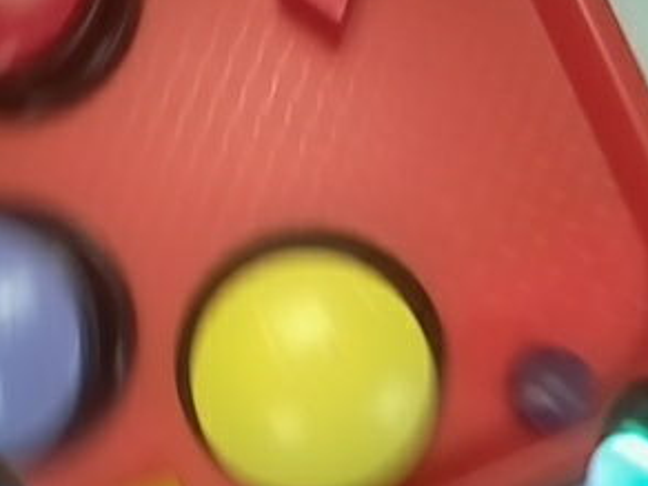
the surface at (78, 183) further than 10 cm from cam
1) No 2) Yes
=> 2) Yes
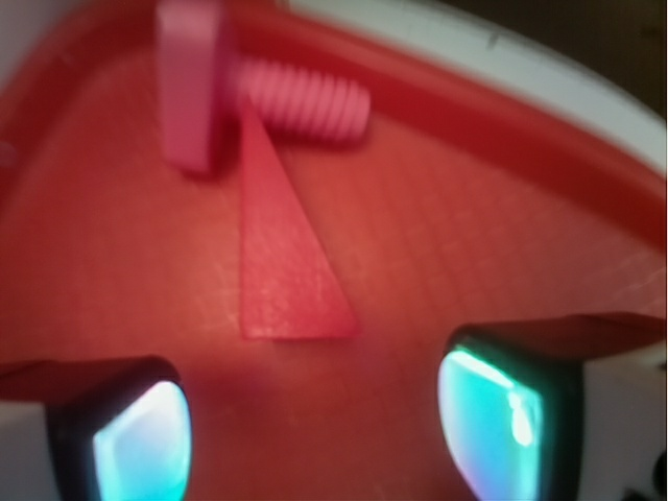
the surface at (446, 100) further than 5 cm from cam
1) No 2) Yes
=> 2) Yes
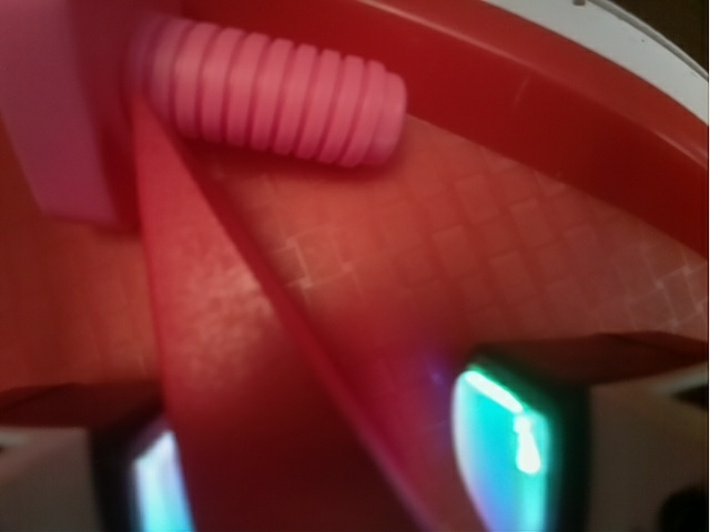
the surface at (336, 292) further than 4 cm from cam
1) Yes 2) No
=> 1) Yes
